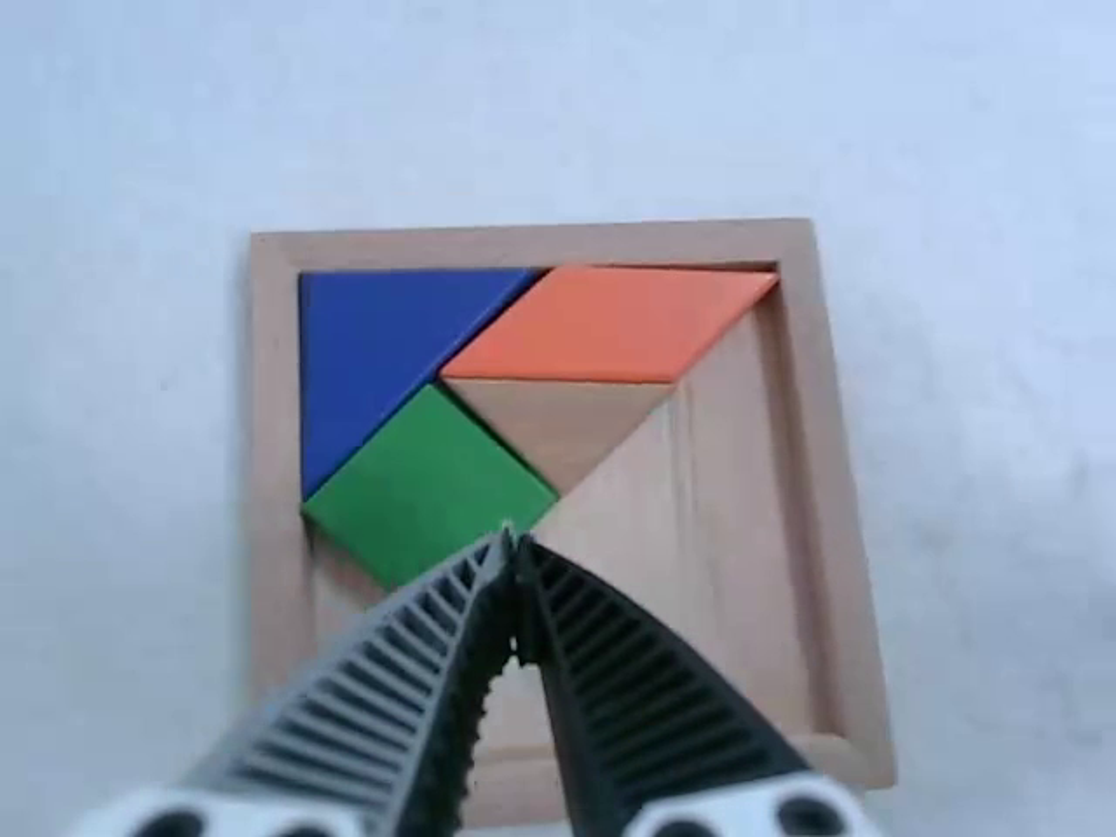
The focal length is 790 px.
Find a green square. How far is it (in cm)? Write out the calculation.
Location: (428, 489)
Edge pixels: (365, 568), (494, 439)
Size in the image = sqrt((494 - 365)**2 + (568 - 439)**2) = 182 px
Physical size ~ 3.4 cm
Distance from the camera = focal length * physical size / size in the image = 790 * 3.4 / 182 = 14.8 cm
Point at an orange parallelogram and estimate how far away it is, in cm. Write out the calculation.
Location: (611, 323)
Edge pixels: (609, 267), (609, 382)
Size in the image = 382 - 267 = 115 px
Physical size ~ 2.3 cm
Distance from the camera = focal length * physical size / size in the image = 790 * 2.3 / 115 = 15.8 cm
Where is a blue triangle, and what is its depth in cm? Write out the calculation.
Location: (375, 340)
Edge pixels: (316, 272), (422, 386)
Size in the image = sqrt((422 - 316)**2 + (386 - 272)**2) = 156 px
Physical size ~ 3.0 cm
Distance from the camera = focal length * physical size / size in the image = 790 * 3.0 / 156 = 15.2 cm
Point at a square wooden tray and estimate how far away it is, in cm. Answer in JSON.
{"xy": [837, 523], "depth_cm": 15.2}
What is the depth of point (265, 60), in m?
0.160
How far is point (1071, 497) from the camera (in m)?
0.158
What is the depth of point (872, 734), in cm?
14.9
